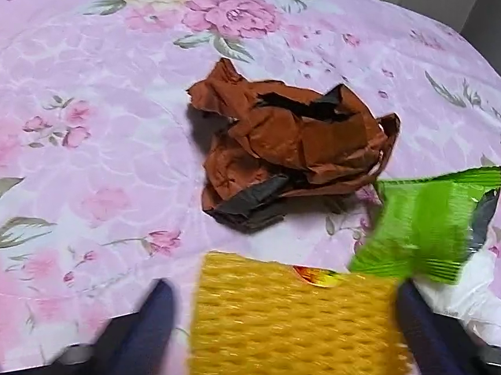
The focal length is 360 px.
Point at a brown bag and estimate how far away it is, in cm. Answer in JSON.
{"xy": [290, 140], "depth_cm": 12.8}
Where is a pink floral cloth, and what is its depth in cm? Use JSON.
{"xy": [10, 182], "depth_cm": 13.1}
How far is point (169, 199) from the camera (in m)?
0.147
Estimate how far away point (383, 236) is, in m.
0.133
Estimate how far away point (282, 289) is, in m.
0.110
